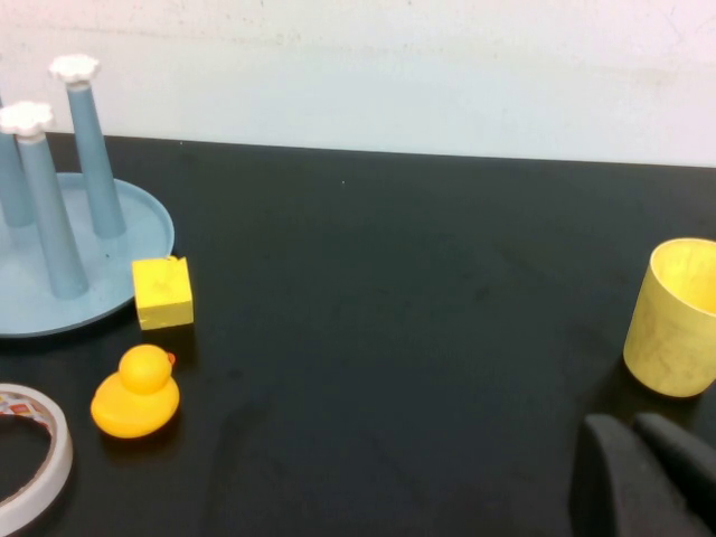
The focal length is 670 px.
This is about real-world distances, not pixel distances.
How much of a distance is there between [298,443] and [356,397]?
4.1 centimetres

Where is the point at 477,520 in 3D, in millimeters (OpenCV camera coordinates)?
(58, 111, 309)

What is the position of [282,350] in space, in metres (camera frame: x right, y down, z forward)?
(-0.036, 0.041, 0.371)

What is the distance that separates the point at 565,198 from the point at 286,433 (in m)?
0.29

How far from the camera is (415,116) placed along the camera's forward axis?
0.52m

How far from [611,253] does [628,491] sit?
0.41 metres

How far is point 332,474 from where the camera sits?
1.044 ft

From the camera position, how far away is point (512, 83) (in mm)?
502

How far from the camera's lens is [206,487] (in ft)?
1.01

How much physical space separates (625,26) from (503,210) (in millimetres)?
153

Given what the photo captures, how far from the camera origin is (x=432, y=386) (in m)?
0.36

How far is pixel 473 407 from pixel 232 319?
0.14 metres

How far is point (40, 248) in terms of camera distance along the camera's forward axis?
40.1cm

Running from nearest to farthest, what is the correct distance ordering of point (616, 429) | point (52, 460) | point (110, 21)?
point (616, 429) → point (52, 460) → point (110, 21)

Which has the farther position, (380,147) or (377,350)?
(380,147)

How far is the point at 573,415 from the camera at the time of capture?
35.8 cm

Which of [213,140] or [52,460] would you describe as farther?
[213,140]

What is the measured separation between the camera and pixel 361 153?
1.721 feet

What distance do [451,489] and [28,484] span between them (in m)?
0.19

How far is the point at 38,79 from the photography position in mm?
485

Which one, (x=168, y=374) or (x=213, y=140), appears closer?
(x=168, y=374)

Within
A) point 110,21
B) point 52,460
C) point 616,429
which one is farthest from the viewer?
point 110,21

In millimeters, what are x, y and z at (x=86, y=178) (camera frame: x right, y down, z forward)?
(-153, -57, 397)
